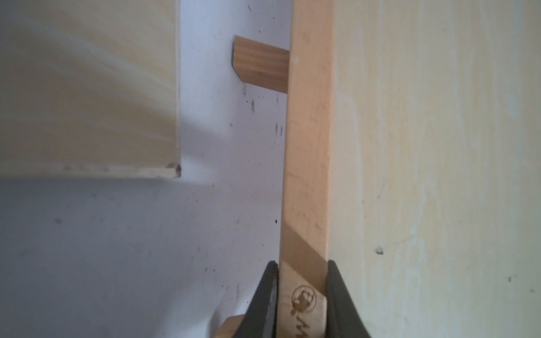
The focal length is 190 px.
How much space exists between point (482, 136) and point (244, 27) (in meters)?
0.171

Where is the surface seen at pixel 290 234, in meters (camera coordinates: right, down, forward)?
(0.005, 0.023, 0.074)

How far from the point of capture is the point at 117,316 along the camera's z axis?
0.067 metres

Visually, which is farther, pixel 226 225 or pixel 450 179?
pixel 226 225

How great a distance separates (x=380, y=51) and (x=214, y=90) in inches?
3.83

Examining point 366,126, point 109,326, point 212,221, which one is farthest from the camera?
point 212,221

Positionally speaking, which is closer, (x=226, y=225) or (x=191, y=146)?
(x=191, y=146)

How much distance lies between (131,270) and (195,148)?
0.193 ft

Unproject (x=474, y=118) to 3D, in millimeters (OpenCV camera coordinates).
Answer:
(106, -27, 101)

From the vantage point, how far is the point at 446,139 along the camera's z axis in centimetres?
10.3

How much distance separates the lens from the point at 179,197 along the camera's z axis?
9.4 centimetres

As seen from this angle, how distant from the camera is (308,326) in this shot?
71mm

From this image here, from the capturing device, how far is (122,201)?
0.223ft

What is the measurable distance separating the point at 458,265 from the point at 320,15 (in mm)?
141

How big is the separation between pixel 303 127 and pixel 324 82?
0.059 feet

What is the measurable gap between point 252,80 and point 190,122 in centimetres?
5.9

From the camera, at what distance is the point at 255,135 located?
0.614ft

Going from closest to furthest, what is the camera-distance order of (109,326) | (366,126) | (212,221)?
(109,326), (366,126), (212,221)

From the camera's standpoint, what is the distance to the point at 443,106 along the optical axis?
0.334ft

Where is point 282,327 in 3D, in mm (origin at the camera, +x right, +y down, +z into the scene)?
(2, 55, 71)

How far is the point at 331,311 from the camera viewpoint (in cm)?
6.6

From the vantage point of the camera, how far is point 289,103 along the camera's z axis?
74mm
